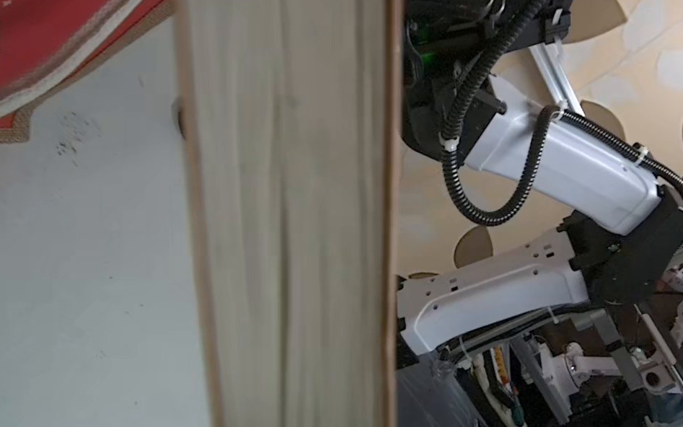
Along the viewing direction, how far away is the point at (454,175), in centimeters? 32.8 centimeters
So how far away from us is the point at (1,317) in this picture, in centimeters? 39.0 centimeters
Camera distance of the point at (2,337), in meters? 0.385 meters
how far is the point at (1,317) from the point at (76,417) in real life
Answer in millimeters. 82 millimeters
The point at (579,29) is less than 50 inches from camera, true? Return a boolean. True
